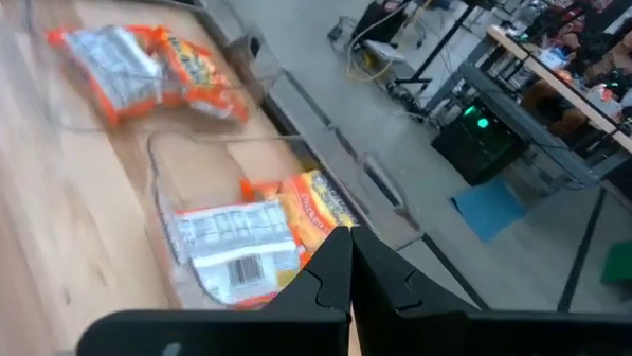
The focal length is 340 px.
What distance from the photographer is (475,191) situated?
100.79 inches

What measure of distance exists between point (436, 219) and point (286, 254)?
1978 mm

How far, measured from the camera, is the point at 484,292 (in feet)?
6.139

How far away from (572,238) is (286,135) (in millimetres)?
3165

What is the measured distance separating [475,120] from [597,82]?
817mm

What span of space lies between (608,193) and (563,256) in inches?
74.27

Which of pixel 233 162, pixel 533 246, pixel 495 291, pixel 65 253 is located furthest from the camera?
pixel 533 246

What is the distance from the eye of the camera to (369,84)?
119.45 inches

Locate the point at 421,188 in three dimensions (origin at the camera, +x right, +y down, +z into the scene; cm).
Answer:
(71.3, 6.9, 231.0)

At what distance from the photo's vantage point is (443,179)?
2513mm

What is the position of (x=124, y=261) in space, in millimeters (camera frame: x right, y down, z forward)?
(-177, 77, 314)

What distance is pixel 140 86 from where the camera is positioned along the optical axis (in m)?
0.397

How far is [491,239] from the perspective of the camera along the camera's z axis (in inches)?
88.81

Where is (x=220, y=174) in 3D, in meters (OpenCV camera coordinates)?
(-0.120, -0.004, 0.433)

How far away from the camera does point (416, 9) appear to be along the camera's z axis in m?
3.239

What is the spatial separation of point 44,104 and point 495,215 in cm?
264.6

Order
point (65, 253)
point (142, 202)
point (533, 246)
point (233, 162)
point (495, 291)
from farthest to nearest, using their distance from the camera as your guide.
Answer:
point (533, 246)
point (495, 291)
point (233, 162)
point (142, 202)
point (65, 253)

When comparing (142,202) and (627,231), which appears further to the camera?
(627,231)

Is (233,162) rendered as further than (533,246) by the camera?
No

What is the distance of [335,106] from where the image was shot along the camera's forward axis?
2.490 metres

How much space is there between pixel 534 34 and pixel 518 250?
1.693m

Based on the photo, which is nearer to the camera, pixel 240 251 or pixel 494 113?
pixel 240 251

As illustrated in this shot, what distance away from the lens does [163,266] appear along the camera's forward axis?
1.078 ft
